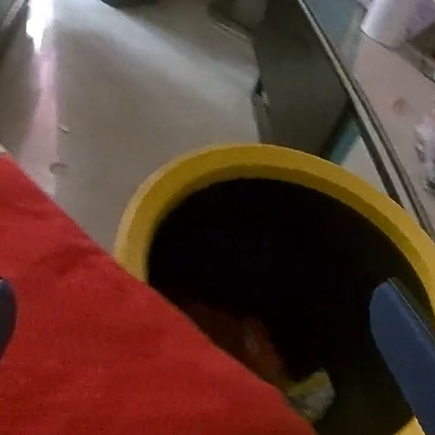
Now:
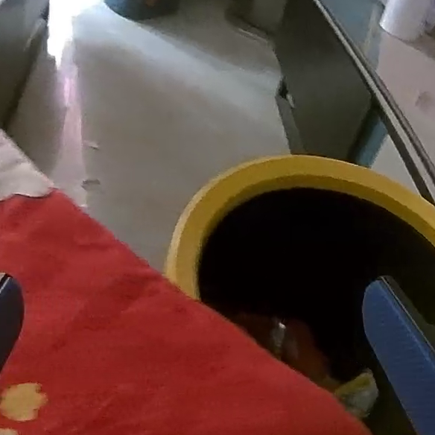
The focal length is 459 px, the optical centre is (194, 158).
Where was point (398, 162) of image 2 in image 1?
[369, 165]
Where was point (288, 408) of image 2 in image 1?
[227, 401]
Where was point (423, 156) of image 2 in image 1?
[394, 160]
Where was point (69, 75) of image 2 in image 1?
[47, 58]
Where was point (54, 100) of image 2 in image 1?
[29, 81]
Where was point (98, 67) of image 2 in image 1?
[76, 51]
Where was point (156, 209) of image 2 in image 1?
[122, 197]
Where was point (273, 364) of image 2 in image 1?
[215, 353]
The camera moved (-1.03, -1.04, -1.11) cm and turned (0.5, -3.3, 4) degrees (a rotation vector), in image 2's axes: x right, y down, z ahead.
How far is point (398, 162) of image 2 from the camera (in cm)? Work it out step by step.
In image 1: (369, 165)
Lens distortion: too large to triangulate
Estimated depth ≈ 68.3 cm
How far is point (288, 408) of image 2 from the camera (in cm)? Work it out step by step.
In image 1: (227, 401)
Lens distortion: too large to triangulate
Estimated depth ≈ 16.1 cm
